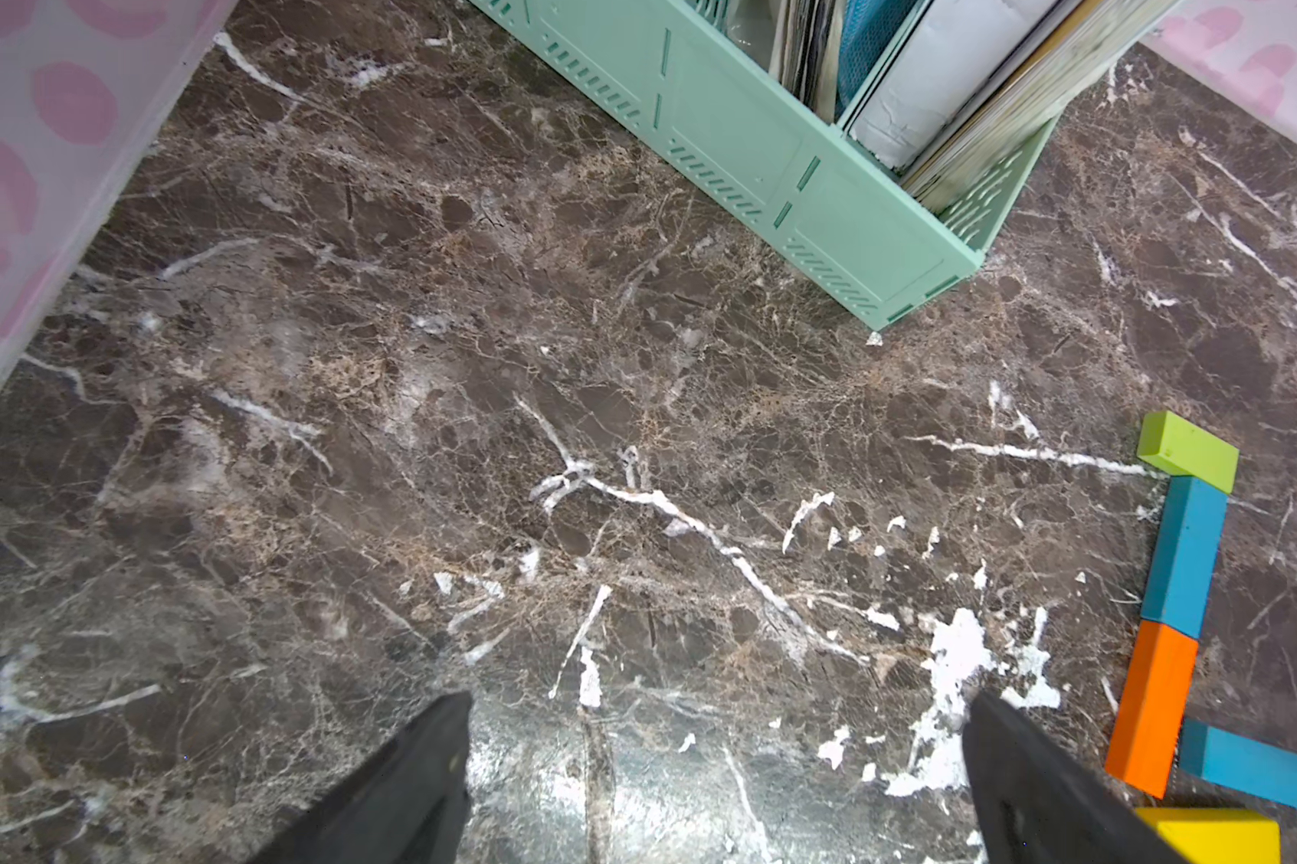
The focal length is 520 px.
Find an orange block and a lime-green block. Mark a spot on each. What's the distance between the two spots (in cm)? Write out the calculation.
Orange block: pixel (1161, 667), depth ≈ 30.7 cm
Lime-green block: pixel (1182, 450), depth ≈ 32.6 cm
Offset across the image ≈ 12.4 cm
Depth offset = 32.6 - 30.7 = 1.9 cm
Straight-line distance = √(offset across the image² + depth offset²) = √(12.4² + 1.9²) = 12.5 cm
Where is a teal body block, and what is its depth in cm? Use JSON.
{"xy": [1228, 759], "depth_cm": 30.7}
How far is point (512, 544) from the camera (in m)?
0.26
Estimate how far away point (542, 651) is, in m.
0.25
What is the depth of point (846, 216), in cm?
24.4
